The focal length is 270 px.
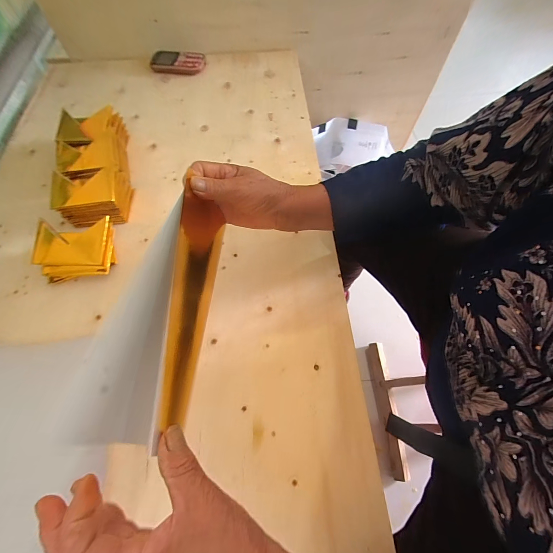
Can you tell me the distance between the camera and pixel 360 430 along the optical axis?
1.087 ft

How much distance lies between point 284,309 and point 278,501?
0.744ft

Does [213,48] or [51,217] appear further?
[213,48]

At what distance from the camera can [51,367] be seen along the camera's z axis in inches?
14.00

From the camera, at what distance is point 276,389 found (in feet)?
1.165

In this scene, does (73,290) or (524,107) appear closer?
(524,107)

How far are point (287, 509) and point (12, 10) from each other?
1035 mm

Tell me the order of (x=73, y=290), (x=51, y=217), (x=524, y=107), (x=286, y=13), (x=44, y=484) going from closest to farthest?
(x=524, y=107)
(x=44, y=484)
(x=73, y=290)
(x=51, y=217)
(x=286, y=13)

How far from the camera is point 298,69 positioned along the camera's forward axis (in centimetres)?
73.3

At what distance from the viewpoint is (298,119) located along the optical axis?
0.588 meters

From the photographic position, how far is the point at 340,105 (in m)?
0.872

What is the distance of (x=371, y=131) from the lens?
89.6cm

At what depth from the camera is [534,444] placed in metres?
0.189

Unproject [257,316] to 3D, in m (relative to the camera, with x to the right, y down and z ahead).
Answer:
(-0.028, 0.059, 0.397)

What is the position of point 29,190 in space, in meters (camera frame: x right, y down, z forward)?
(-0.472, -0.163, 0.511)

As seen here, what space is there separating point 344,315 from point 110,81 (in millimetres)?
781

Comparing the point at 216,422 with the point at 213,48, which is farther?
the point at 213,48

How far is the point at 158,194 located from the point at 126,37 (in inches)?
21.25

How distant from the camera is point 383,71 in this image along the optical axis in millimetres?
798

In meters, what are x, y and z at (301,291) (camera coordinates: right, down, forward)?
(0.038, 0.024, 0.414)

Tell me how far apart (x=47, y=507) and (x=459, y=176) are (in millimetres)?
451

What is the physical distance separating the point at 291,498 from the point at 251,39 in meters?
0.951

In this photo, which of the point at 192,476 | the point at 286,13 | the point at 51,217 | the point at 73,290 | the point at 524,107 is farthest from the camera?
the point at 286,13
